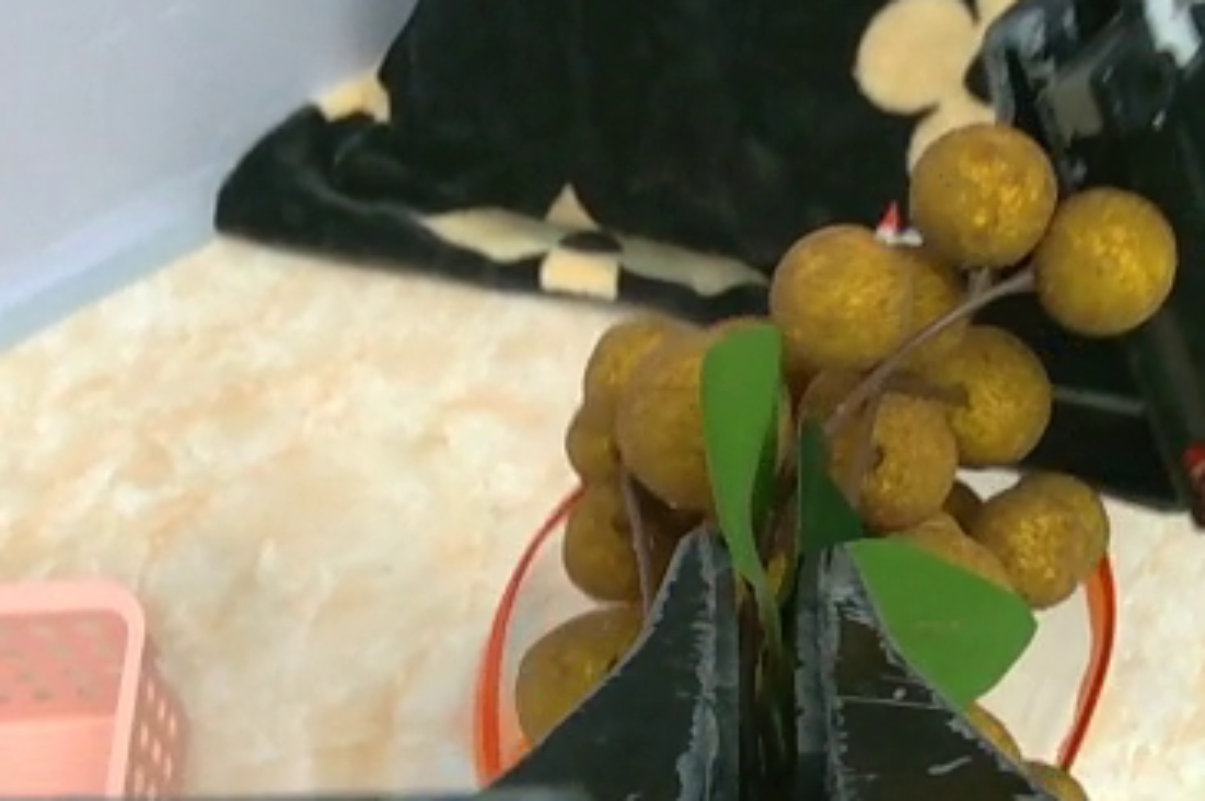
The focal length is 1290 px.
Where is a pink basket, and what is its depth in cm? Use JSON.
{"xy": [44, 704], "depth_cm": 45.6}
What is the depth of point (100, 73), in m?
0.554
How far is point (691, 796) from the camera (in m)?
0.079
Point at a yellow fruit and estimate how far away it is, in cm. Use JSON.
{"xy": [1108, 254], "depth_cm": 19.5}
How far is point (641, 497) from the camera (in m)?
0.191
